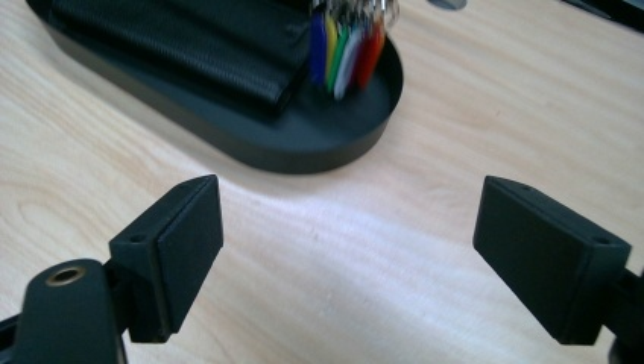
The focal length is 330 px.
From the camera's viewpoint, the farther of the point at (154, 293) and the point at (289, 184) is the point at (289, 184).
Comparing the point at (151, 252) with the point at (172, 182), the object at greater depth is the point at (172, 182).
The point at (289, 184) lies at a distance from the point at (151, 252) of about 6 inches.
Seen from the camera, the point at (280, 167) lies at a depth of 8 inches.
Depth-wise, of the point at (464, 94) and the point at (439, 342), the nearer is the point at (439, 342).
The Euclidean distance from the point at (439, 342) to the point at (280, 167) measures 5 inches.
